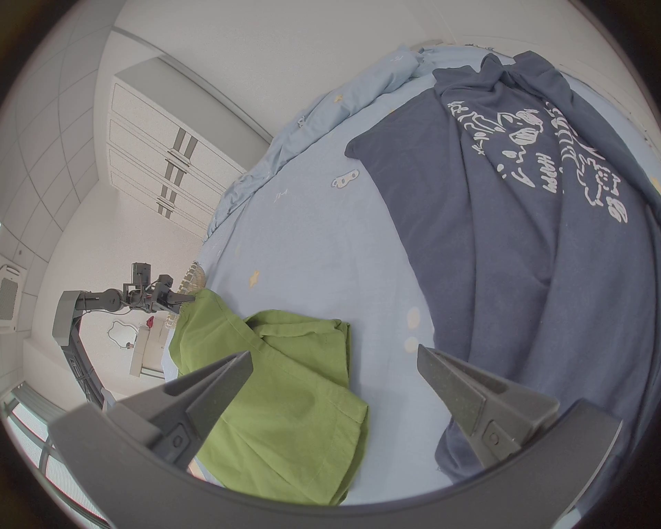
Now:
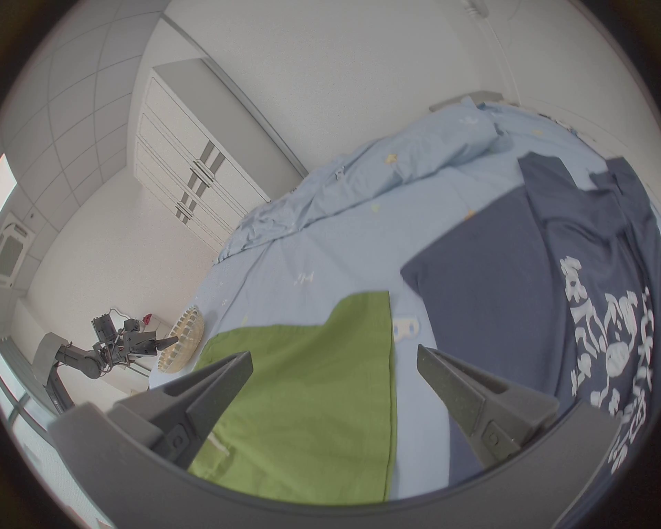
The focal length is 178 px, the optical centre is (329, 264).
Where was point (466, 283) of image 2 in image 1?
[383, 138]
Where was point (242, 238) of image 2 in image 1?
[226, 204]
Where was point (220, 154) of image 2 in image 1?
[192, 138]
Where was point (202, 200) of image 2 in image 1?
[181, 188]
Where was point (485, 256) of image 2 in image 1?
[396, 123]
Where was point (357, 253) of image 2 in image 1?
[317, 162]
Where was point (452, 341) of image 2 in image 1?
[377, 166]
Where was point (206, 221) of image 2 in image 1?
[188, 210]
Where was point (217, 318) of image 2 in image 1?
[214, 264]
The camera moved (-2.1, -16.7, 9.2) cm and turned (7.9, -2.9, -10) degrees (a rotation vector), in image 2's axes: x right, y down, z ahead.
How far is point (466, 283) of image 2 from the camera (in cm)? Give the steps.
In image 1: (383, 138)
Lens distortion: too large to triangulate
Estimated depth ≈ 16.5 cm
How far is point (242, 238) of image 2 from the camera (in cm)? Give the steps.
In image 1: (226, 204)
Lens distortion: too large to triangulate
Estimated depth ≈ 85.6 cm
